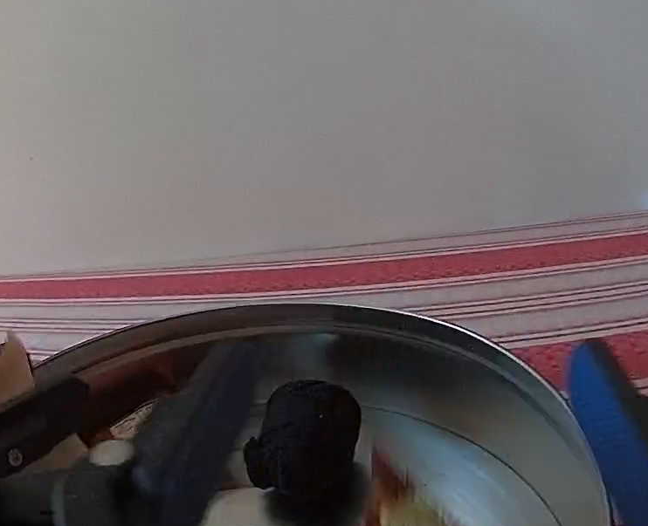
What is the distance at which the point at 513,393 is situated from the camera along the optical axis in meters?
0.201

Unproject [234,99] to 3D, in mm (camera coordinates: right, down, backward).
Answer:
(-91, -158, -508)

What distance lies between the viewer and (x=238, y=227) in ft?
1.847

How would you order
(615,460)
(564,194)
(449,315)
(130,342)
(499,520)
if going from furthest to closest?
1. (564,194)
2. (449,315)
3. (130,342)
4. (499,520)
5. (615,460)

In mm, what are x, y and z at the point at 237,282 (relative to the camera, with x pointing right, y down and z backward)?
(-82, 19, -511)

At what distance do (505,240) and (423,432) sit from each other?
0.323 metres

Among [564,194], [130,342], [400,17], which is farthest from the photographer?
[564,194]

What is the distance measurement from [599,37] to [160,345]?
476 mm

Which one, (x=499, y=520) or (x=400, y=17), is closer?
(x=499, y=520)

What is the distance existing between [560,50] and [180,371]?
44.1cm

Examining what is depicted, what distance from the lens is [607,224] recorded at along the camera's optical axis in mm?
500

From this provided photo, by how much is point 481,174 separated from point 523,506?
0.385m

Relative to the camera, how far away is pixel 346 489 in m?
0.229

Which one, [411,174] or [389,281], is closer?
[389,281]

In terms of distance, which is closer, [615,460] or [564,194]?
[615,460]

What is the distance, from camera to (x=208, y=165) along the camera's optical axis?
53.8 centimetres

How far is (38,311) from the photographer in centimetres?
50.0

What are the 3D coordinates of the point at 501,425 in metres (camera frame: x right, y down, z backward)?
(0.071, 0.069, -0.207)

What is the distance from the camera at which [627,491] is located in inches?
2.90

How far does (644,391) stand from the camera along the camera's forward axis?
25.8cm

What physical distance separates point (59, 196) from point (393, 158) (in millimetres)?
381

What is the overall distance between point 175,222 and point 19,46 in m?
0.276

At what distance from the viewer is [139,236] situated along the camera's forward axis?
1.898ft
